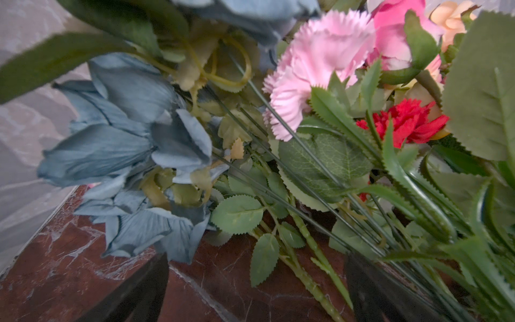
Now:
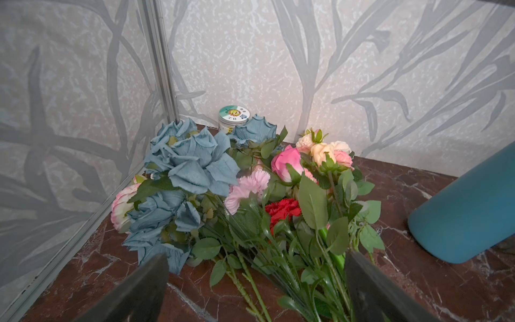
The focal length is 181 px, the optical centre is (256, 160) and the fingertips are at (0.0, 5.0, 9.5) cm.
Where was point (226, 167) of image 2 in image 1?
out of view
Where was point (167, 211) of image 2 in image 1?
[137, 135]
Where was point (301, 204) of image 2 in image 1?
[452, 105]
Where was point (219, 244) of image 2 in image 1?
[261, 205]
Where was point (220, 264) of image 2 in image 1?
[266, 242]
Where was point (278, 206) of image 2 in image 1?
[393, 116]
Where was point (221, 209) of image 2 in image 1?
[261, 136]
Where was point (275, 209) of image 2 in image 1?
[389, 122]
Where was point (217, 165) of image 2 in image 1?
out of view
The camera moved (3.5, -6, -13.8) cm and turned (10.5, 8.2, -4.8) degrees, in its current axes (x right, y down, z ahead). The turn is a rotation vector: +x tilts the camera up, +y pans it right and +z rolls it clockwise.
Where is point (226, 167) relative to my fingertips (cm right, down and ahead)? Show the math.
Match in image 1: out of view, so can't triangulate
Estimated depth ≈ 21.6 cm
Right of the camera = (x − centre x) × depth ÷ focal length = (226 − 256) × 21.6 ÷ 181 = -3.6 cm
Down from the camera = (y − centre y) × depth ÷ focal length = (167 − 160) × 21.6 ÷ 181 = 0.8 cm
From the fingertips = (right, down, depth) − fingertips = (-3.6, 0.8, 21.6) − (0.0, 5.0, 9.5) = (-3.6, -4.2, 12.1) cm
Would the fingertips close on that exact spot? no
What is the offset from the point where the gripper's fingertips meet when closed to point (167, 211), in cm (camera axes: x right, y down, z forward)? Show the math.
Match in image 1: (137, 135)
Lens distortion: small
With the camera's turn undone = (137, 135) rotated by (-10.5, -8.2, 4.8) degrees = (99, 155)
Disparity in x = 99 − 167 = -68 px
Pixels from centre = 99 − 256 = -157 px
Depth = (focal length × move right − pixels from centre × move ahead) ÷ disparity = (181 × 3.5 − (-157) × (-13.8)) ÷ (-68) = (633.5 − 2166.6) ÷ (-68) = -1533.1 ÷ (-68) = 22.5 cm
Right of the camera ≈ -11.1 cm
Down from the camera ≈ 6.0 cm
From the fingertips = (right, down, depth) − fingertips = (-11.1, 6.0, 22.5) − (0.0, 5.0, 9.5) = (-11.1, 1.0, 13.0) cm
Would the fingertips close on that exact spot? no
